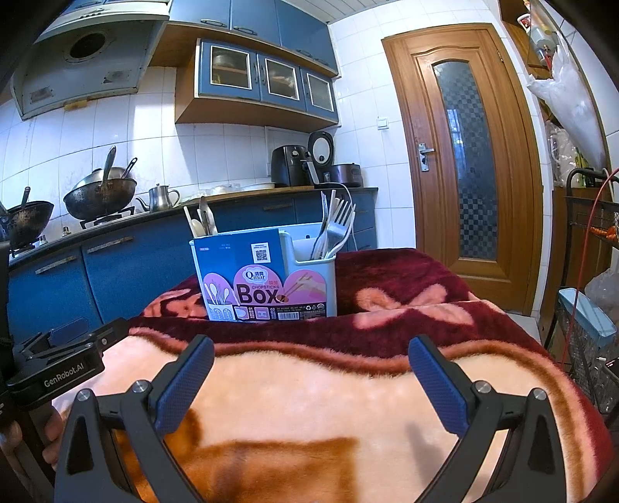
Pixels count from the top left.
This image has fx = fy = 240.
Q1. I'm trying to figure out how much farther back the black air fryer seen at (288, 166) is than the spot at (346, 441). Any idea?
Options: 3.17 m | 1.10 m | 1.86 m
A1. 1.10 m

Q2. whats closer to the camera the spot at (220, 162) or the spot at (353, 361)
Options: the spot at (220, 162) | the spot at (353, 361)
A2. the spot at (353, 361)

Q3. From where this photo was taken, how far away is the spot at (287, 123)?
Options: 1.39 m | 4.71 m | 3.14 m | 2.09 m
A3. 1.39 m

